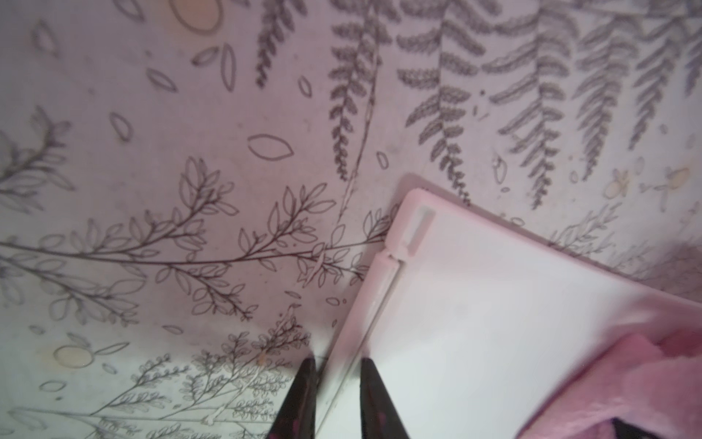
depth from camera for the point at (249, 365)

8.8cm

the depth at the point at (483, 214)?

8.2cm

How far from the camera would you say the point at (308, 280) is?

7.8cm

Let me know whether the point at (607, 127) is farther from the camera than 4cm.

yes

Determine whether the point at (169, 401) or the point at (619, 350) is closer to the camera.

the point at (169, 401)

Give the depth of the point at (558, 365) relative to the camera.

13.2cm

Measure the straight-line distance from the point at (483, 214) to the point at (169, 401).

12.5cm

